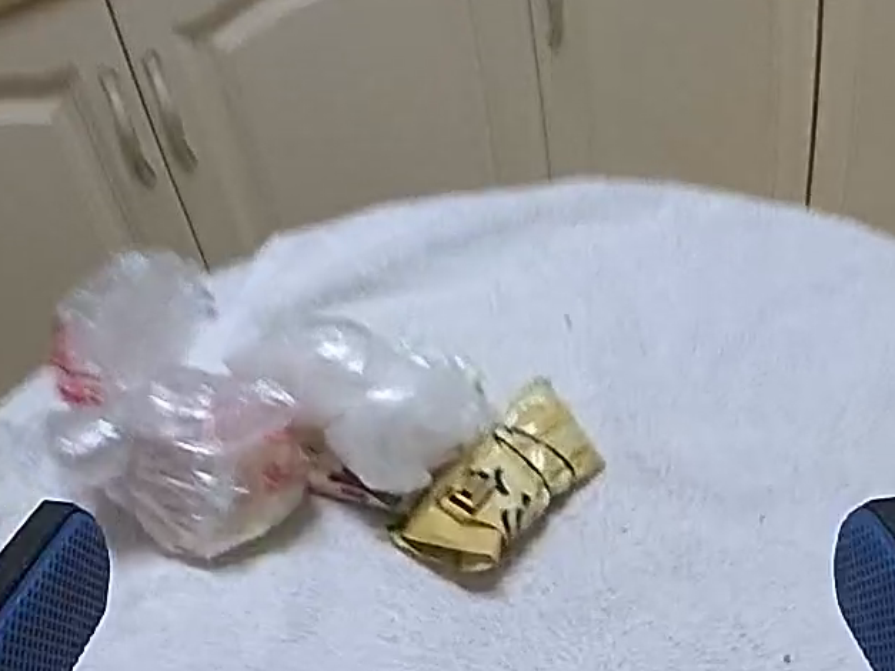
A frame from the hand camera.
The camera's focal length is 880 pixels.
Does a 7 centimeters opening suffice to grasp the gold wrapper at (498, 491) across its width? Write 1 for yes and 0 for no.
1
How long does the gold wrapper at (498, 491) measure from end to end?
approximately 7.1 centimeters
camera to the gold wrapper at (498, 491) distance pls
approximately 27.6 centimeters
